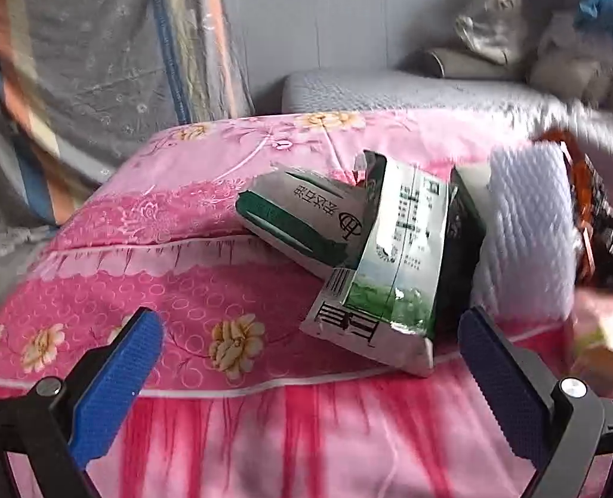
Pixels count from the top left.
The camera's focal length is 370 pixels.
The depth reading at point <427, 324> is twenty-one centimetres.
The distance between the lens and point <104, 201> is forty-four centimetres.
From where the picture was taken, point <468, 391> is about twenty centimetres away.
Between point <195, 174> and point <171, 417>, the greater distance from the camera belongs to point <195, 174>.
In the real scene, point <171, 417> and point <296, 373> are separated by eight centimetres, point to point.
